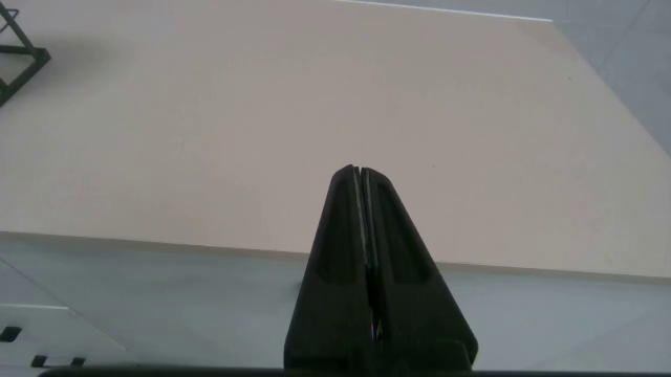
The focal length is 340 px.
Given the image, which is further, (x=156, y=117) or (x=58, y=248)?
(x=156, y=117)

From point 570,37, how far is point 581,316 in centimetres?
62.0

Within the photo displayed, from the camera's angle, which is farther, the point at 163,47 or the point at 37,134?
the point at 163,47

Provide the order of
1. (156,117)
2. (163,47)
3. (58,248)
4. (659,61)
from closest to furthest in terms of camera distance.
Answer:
1. (58,248)
2. (156,117)
3. (163,47)
4. (659,61)

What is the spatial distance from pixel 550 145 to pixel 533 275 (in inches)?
8.08

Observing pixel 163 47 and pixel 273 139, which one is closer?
pixel 273 139

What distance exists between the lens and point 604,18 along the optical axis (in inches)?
28.09

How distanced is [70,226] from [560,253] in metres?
0.496

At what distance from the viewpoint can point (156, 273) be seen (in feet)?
1.256

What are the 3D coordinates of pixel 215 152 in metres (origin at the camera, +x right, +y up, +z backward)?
(-0.139, 0.041, -0.407)

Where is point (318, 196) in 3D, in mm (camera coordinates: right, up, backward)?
(-16, -11, -378)

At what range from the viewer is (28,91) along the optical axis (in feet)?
1.467

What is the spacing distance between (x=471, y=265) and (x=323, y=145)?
219mm

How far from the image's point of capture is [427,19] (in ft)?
2.241

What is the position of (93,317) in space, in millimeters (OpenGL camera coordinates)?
(-384, -212, -547)

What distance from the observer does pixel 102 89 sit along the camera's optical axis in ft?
1.518

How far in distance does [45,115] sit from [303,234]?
1.182 ft

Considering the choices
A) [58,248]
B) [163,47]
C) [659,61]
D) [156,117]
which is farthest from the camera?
[659,61]

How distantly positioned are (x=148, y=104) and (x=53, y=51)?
203 mm

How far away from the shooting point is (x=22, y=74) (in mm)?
460

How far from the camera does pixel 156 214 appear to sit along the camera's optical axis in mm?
348

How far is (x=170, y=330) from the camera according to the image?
57.4 cm

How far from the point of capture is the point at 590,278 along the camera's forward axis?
35.3 cm
